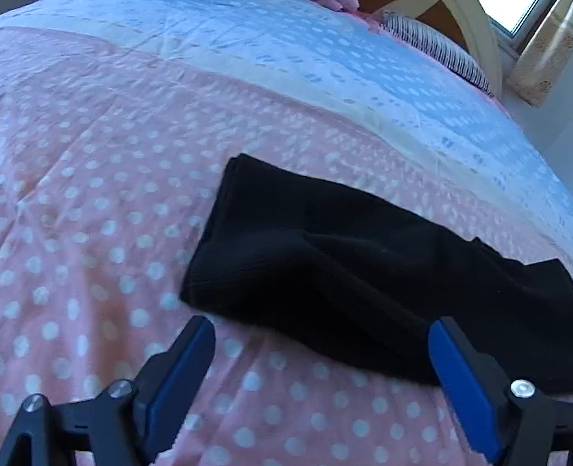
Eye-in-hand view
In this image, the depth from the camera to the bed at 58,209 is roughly 6.6 inches.
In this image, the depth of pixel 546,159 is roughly 70.9 inches.
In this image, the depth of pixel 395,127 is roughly 17.2 inches.
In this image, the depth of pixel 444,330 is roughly 3.7 inches.
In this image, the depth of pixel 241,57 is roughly 16.1 inches.
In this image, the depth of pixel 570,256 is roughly 17.8 inches.
